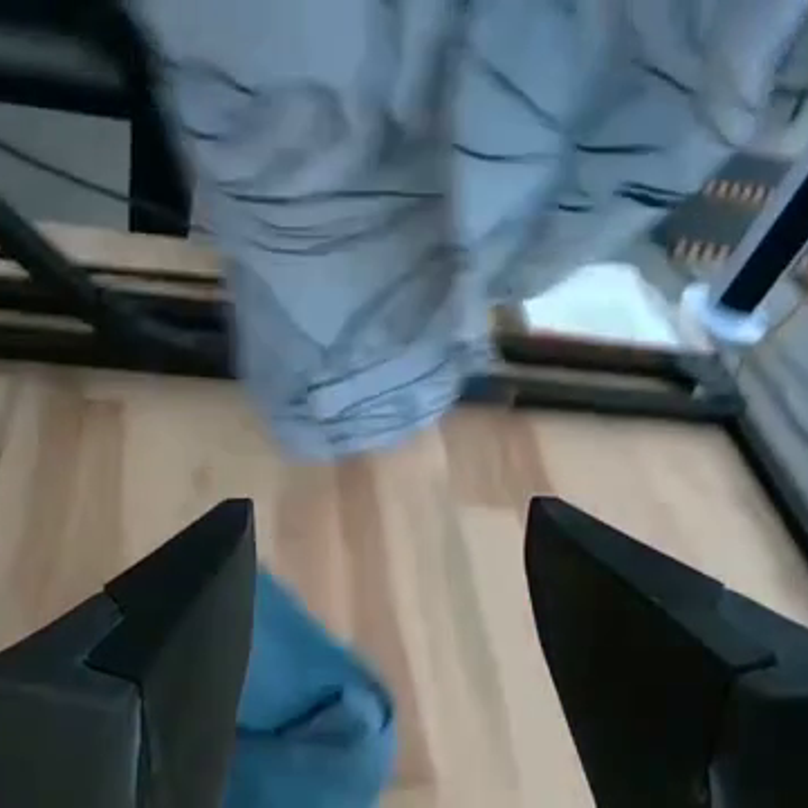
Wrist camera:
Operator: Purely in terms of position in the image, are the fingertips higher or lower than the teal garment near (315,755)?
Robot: Higher.
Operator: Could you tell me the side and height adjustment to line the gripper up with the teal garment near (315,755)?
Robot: Left: 1.1 cm, then down: 22.0 cm.
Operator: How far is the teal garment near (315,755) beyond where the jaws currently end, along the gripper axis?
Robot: 16.8 cm.
